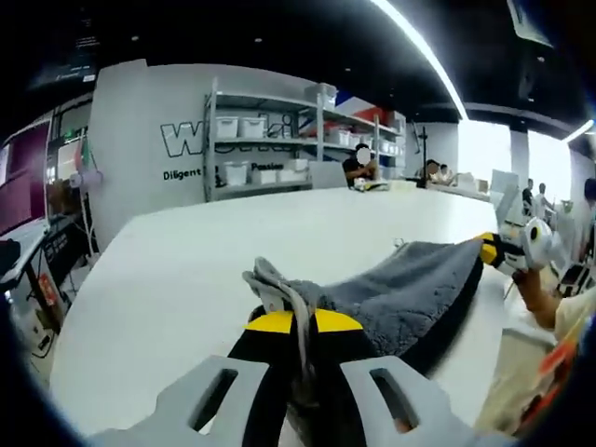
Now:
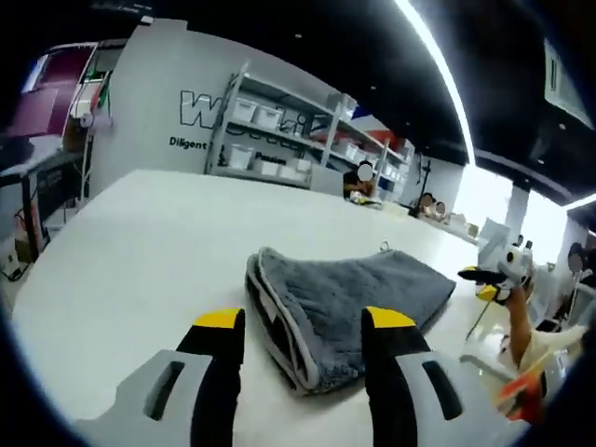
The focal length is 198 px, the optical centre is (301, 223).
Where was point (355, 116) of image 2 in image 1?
[338, 102]
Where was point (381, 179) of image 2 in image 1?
[381, 157]
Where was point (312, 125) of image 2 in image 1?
[298, 122]
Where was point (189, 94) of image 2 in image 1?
[169, 126]
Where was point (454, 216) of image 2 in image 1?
[461, 176]
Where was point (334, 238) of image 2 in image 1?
[347, 241]
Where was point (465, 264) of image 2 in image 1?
[482, 230]
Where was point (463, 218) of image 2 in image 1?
[470, 176]
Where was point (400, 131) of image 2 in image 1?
[387, 105]
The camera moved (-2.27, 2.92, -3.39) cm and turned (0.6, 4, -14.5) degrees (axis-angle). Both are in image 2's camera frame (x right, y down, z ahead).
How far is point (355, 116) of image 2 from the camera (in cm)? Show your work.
In image 1: (338, 102)
Lens distortion: too large to triangulate
Depth ≈ 357.8 cm
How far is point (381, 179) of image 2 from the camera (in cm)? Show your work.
In image 1: (381, 157)
Lens distortion: too large to triangulate
Depth ≈ 435.2 cm
